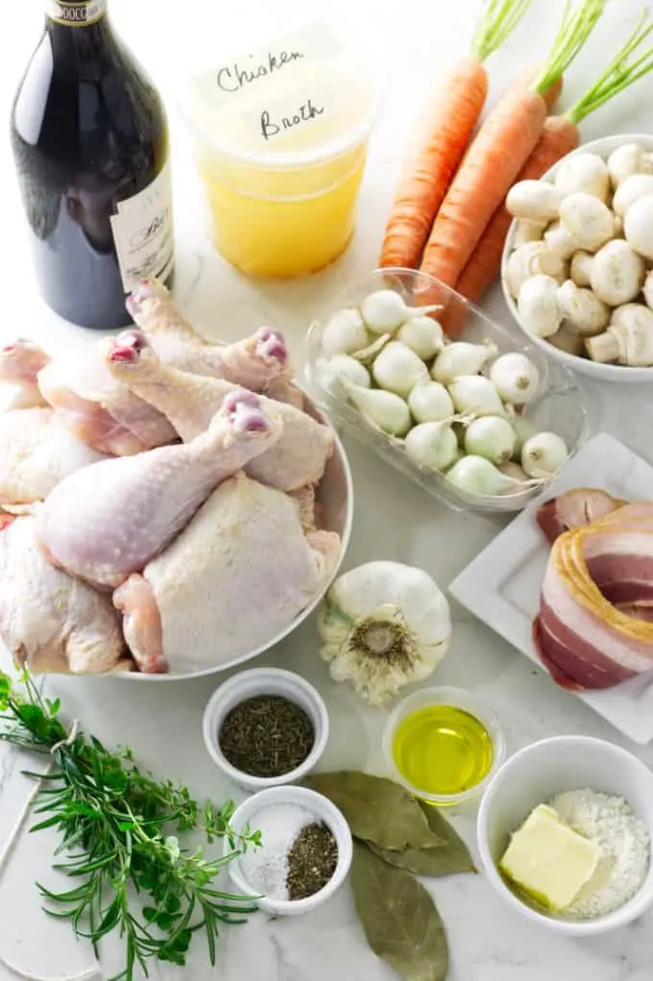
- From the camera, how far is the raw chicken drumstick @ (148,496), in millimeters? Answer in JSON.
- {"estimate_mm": 931}
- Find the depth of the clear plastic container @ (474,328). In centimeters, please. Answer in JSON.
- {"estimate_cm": 107.4}
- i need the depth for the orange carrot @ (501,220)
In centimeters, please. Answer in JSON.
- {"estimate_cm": 112.2}
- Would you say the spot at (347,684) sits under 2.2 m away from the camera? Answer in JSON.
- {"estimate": true}
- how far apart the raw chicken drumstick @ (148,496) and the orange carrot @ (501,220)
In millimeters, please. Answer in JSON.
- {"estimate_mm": 298}
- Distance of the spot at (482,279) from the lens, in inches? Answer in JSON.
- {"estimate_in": 44.0}
